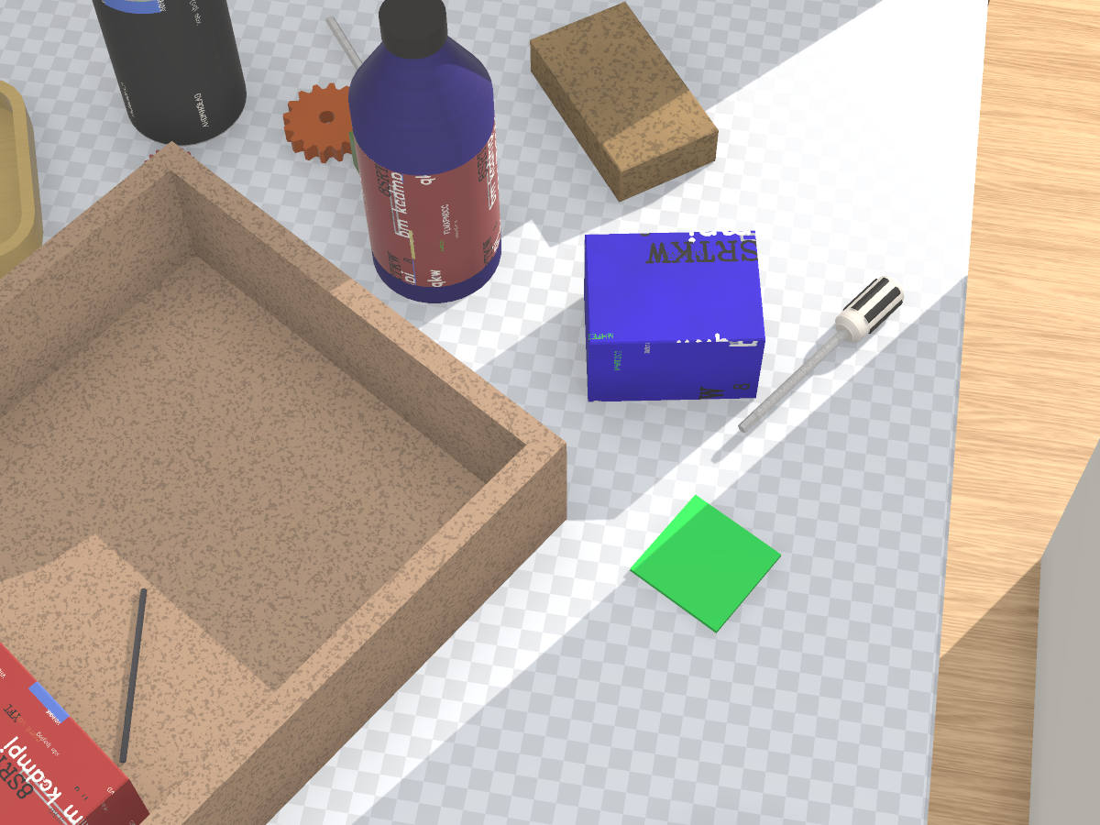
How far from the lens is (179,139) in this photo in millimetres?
1018

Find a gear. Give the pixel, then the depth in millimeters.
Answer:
(320, 123), 1022 millimeters

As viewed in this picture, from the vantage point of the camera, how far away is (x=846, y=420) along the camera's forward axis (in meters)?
0.937

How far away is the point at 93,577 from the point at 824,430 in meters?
0.361

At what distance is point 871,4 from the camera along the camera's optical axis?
1075mm

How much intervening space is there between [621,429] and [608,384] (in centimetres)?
2.4

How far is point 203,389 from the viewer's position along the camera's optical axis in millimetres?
946

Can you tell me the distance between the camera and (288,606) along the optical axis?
2.905 ft

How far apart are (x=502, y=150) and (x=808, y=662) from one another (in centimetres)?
33.2

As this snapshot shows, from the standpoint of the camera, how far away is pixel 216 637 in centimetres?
87.8

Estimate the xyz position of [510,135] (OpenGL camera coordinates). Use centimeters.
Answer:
(-2.2, 15.1, -103.0)

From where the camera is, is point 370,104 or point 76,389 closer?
point 370,104

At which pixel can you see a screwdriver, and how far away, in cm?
[848,329], 94.7 cm

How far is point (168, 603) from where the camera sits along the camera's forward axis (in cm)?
88.7

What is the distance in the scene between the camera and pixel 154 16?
0.935m

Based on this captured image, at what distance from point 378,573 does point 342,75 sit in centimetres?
31.0

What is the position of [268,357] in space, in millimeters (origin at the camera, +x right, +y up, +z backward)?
(-143, 28, -955)

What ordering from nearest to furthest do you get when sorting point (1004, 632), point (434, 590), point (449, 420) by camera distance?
1. point (434, 590)
2. point (449, 420)
3. point (1004, 632)

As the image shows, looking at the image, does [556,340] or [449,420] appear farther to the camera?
[556,340]
